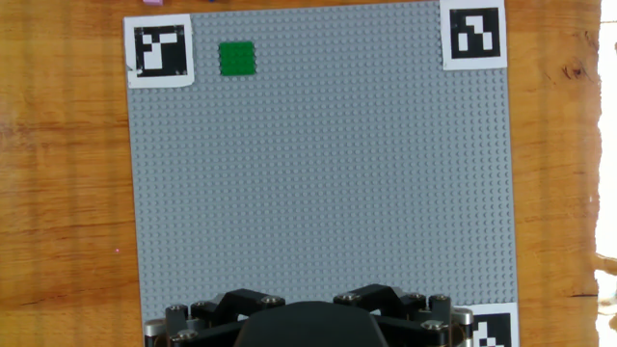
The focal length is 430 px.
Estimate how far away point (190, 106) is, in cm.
43.9
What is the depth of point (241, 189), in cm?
44.1
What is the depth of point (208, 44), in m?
0.44
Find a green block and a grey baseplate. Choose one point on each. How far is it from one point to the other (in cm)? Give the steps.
Green block: pixel (236, 52), depth ≈ 43.7 cm
Grey baseplate: pixel (322, 173), depth ≈ 44.2 cm
Difference in the image plane ≈ 14.8 cm
Depth difference = 44.2 − 43.7 = 0.5 cm
Distance = √(difference in the image plane² + depth difference²) = √(14.8² + 0.5²) = 14.8 cm
